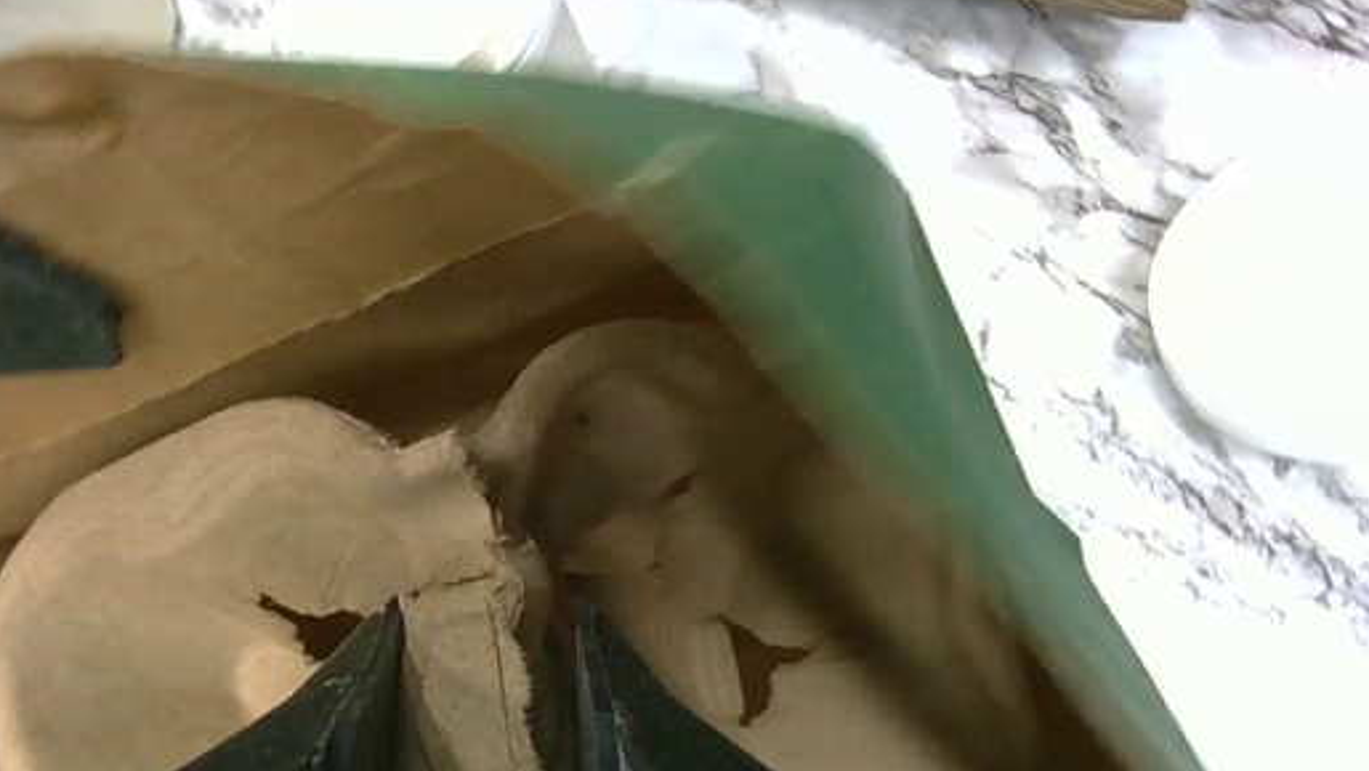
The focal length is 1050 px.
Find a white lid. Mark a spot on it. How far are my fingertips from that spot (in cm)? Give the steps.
Where the fingertips would meet: at (490, 641), depth ≈ 14.9 cm
White lid: at (1261, 291), depth ≈ 29.1 cm
Ahead = object depth − fingertip depth = 29.1 − 14.9 = 14.2 cm
Right of the fingertips ≈ 21.2 cm
Down from the fingertips ≈ -7.9 cm
Distance = √(ahead² + right² + down²) = √(14.2² + 21.2² + (-7.9)²) = 26.7 cm
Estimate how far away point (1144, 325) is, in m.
0.319
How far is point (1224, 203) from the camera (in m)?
0.295
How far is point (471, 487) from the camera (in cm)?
13.2
